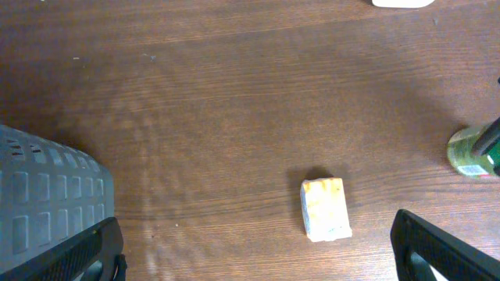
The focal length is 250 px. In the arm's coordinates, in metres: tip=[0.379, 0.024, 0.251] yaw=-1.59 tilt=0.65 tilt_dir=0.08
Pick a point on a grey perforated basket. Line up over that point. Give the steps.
Grey perforated basket: pixel (56, 184)
Spot straight below the gripper: (264, 201)
Offset right in the image: about -0.195 m
Offset up in the image: about 0.017 m
Image right, in the arm's axes = (cos(yaw), sin(yaw)) = (cos(-1.59), sin(-1.59)) = (-0.019, -1.000)
Image up, in the arm's axes = (-sin(yaw), cos(yaw)) = (1.000, -0.019)
Move = offset right * image right + offset up * image up = -0.195 * (-0.019, -1.000) + 0.017 * (1.000, -0.019) = (0.021, 0.195) m
New position = tip + move = (0.379, 0.024) + (0.021, 0.195) = (0.400, 0.219) m
Length of the move = sqrt(0.021^2 + 0.195^2) = 0.196 m
Lined up before the move (within 0.02 m)? 0.196 >= 0.02, so no
